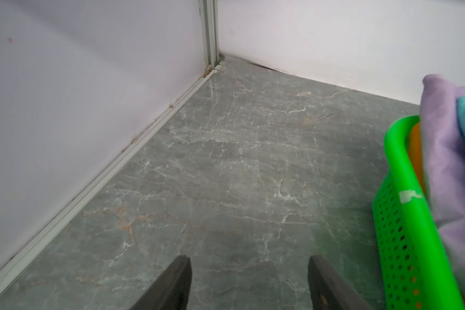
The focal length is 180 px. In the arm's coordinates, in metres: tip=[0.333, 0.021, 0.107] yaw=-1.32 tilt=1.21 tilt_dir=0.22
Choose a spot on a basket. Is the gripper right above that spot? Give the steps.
Basket: at (432, 281)
Going straight down, the gripper lands at: (237, 296)
Error right in the picture ≈ 0.103 m
Error up in the picture ≈ -0.006 m (as if seen from straight overhead; perspective puts the point's pixel above the landing spot)
Picture right, in the arm's axes = (cos(yaw), sin(yaw)) = (cos(-1.32), sin(-1.32)) = (0.248, -0.969)
Picture up, in the arm's axes = (-sin(yaw), cos(yaw)) = (0.969, 0.248)
Move = error right * picture right + error up * picture up = 0.103 * (0.248, -0.969) + (-0.006) * (0.969, 0.248) = (0.020, -0.101) m
Goal = tip + move = (0.333, 0.021) + (0.020, -0.101) = (0.353, -0.080) m
Distance to move = sqrt(0.020^2 + (-0.101)^2) = 0.103 m
Lined up (within 0.02 m)? 0.103 >= 0.02, so no
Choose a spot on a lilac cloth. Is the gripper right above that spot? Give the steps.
Lilac cloth: at (447, 183)
Going straight down, the gripper lands at: (237, 296)
Error right in the picture ≈ 0.139 m
Error up in the picture ≈ 0.046 m
Picture right, in the arm's axes = (cos(yaw), sin(yaw)) = (cos(-1.32), sin(-1.32)) = (0.248, -0.969)
Picture up, in the arm's axes = (-sin(yaw), cos(yaw)) = (0.969, 0.248)
Move = error right * picture right + error up * picture up = 0.139 * (0.248, -0.969) + 0.046 * (0.969, 0.248) = (0.079, -0.123) m
Goal = tip + move = (0.333, 0.021) + (0.079, -0.123) = (0.412, -0.102) m
Distance to move = sqrt(0.079^2 + (-0.123)^2) = 0.146 m
Lined up (within 0.02 m)? 0.146 >= 0.02, so no
